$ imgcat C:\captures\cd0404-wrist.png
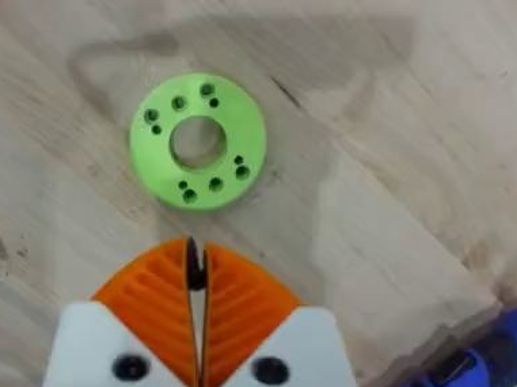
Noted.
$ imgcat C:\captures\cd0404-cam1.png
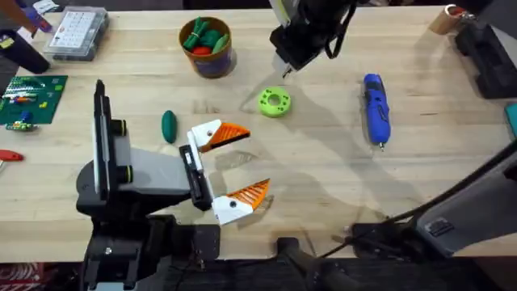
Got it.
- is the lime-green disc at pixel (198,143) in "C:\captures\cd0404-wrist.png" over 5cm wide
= yes
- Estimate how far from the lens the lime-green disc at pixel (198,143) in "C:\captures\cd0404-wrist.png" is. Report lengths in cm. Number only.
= 33.3
